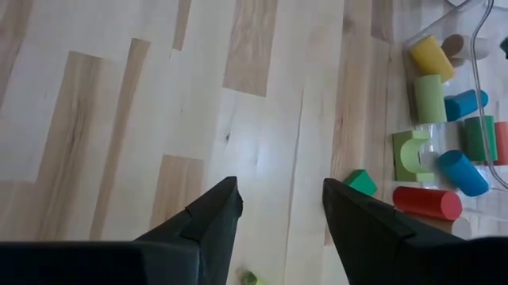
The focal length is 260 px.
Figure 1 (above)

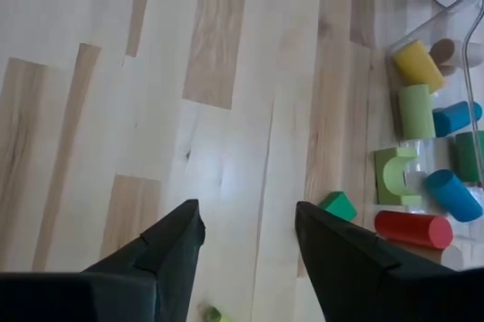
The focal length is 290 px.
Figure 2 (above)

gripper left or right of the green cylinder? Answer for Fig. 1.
left
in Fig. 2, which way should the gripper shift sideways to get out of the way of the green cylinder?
left
